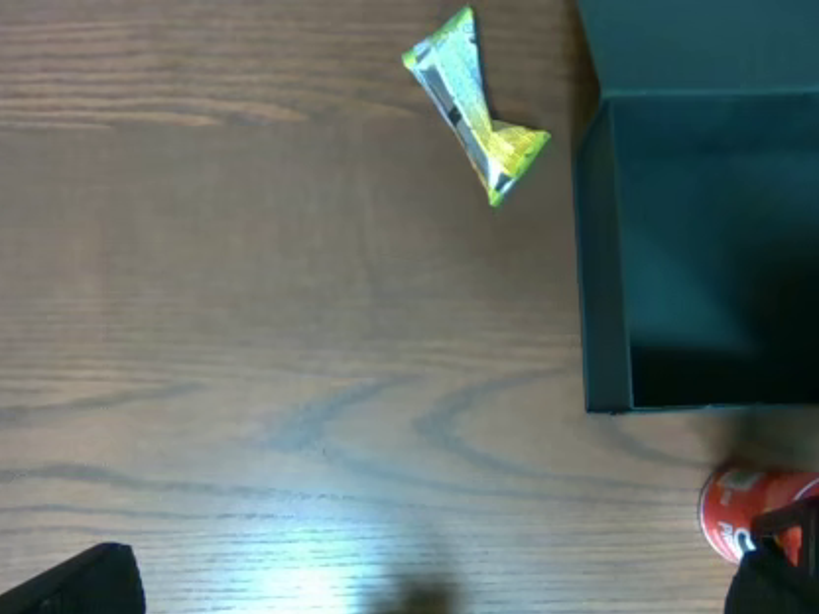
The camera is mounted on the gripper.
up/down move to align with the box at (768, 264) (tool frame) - down by 6.3 cm
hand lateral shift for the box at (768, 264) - right by 23.1 cm
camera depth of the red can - 37.6 cm
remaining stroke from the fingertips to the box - 34.7 cm
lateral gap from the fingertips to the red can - right by 18.7 cm
